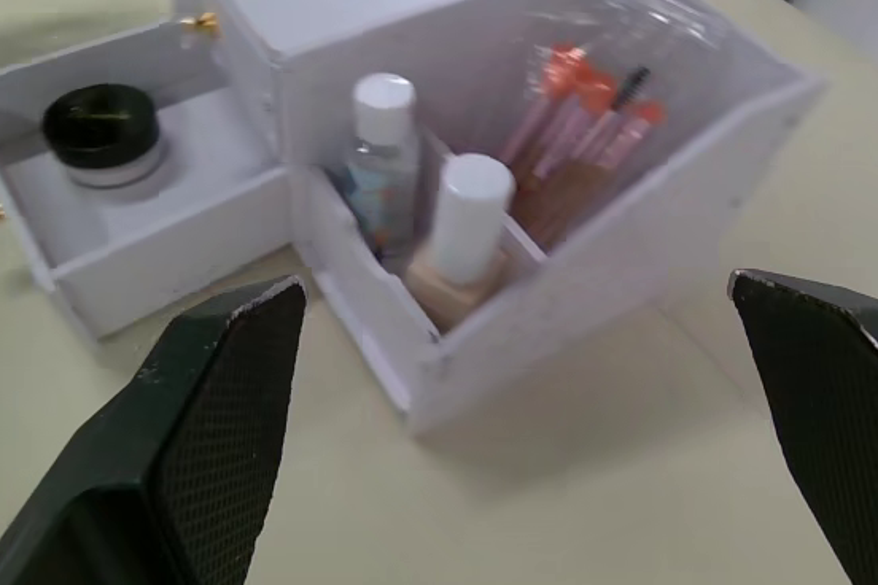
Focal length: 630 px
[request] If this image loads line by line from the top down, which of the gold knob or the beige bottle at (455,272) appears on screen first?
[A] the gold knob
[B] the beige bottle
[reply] A
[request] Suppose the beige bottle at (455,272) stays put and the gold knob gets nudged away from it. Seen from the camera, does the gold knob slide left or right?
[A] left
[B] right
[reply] A
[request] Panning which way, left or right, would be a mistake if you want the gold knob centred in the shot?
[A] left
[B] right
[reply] B
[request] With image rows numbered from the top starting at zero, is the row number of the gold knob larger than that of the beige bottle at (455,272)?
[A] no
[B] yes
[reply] A
